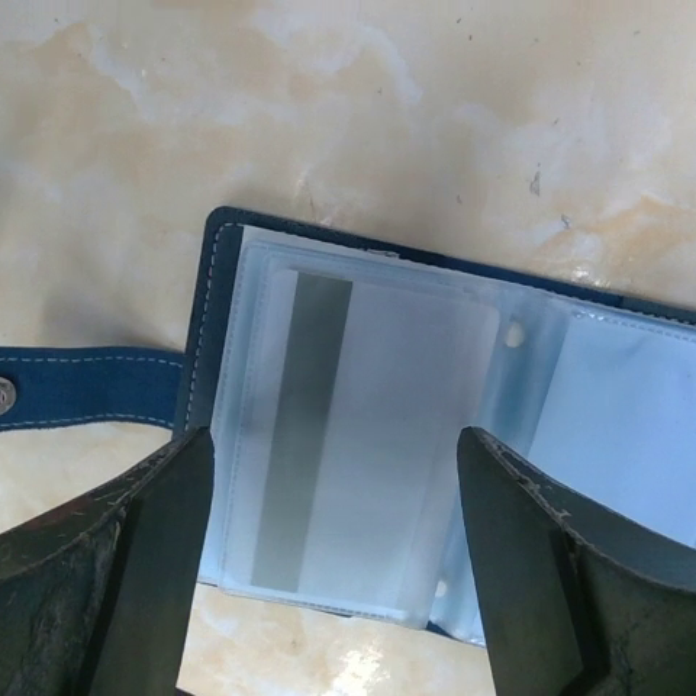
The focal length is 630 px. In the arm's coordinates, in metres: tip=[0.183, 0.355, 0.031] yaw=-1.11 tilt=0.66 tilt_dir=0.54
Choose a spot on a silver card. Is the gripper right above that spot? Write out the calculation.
Silver card: pixel (360, 421)
Going straight down, the gripper lands at: (337, 425)
Gap right in the image ≈ 0.005 m
Gap up in the image ≈ 0.001 m
Image right, in the arm's axes = (cos(yaw), sin(yaw)) = (cos(-1.11), sin(-1.11)) = (0.445, -0.896)
Image up, in the arm's axes = (-sin(yaw), cos(yaw)) = (0.896, 0.445)
Move = gap right × image right + gap up × image up = 0.005 × (0.445, -0.896) + 0.001 × (0.896, 0.445) = (0.003, -0.004) m
Target = tip + move = (0.183, 0.355) + (0.003, -0.004) = (0.186, 0.351) m
Length of the move = √(0.003² + (-0.004)²) = 0.005 m
Lined up (within 0.02 m)? 0.005 < 0.02, so yes
